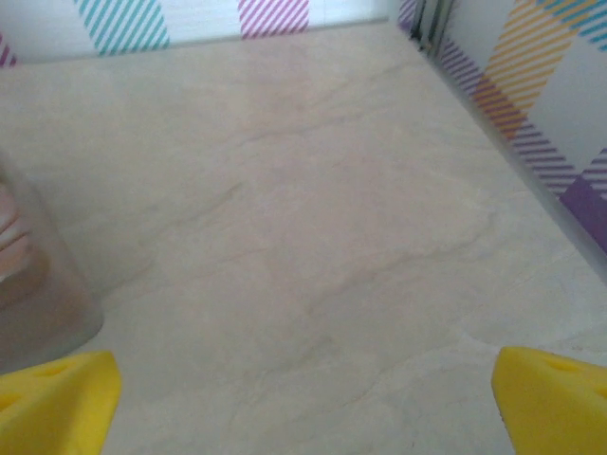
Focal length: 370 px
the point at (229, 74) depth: 41.4 centimetres
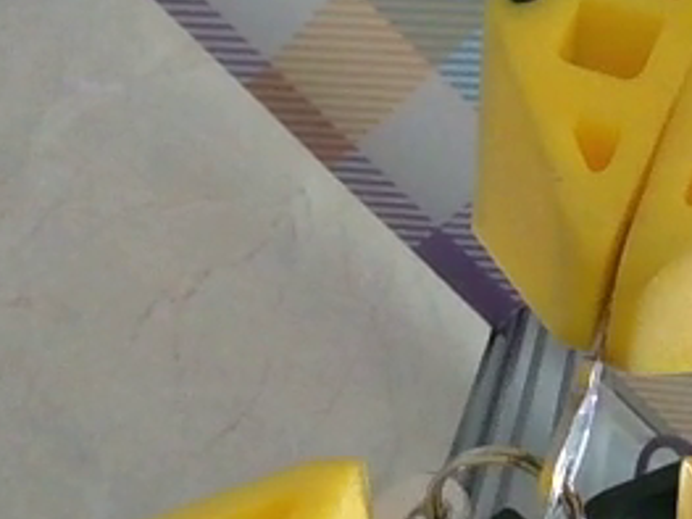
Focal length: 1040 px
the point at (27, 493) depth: 43.0 centimetres
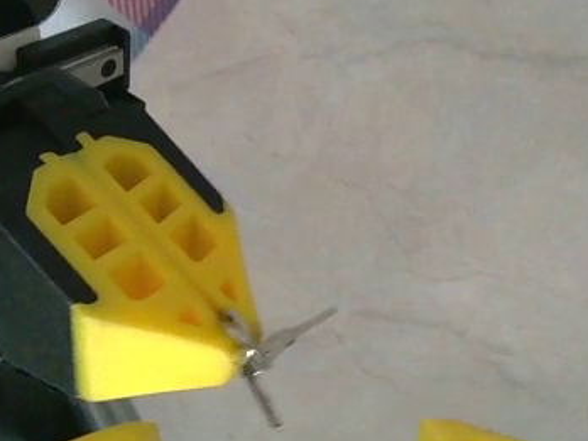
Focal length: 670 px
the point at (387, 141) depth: 45.7 centimetres
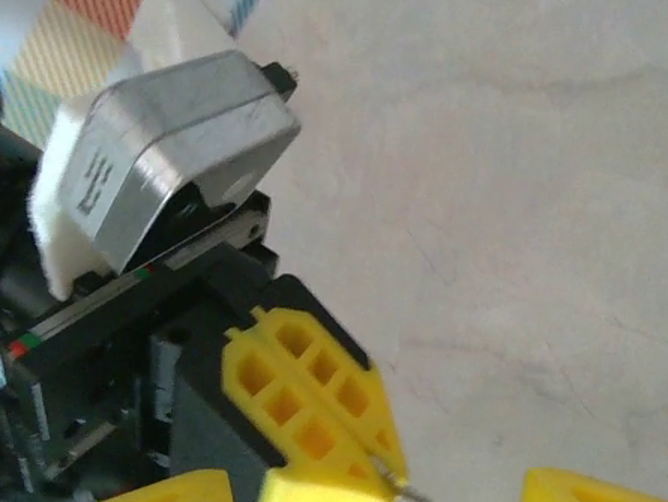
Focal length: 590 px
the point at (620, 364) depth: 30.0 centimetres
